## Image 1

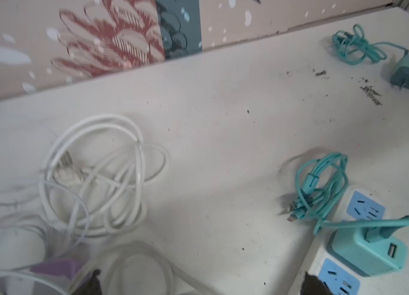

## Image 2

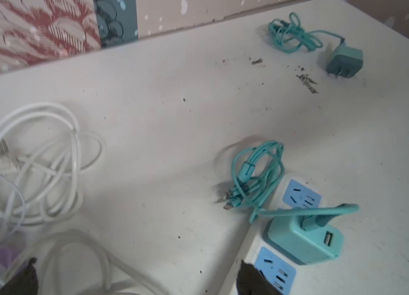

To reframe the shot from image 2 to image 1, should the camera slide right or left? Left
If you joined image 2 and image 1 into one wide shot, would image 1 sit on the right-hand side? No
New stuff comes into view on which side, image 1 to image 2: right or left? Right
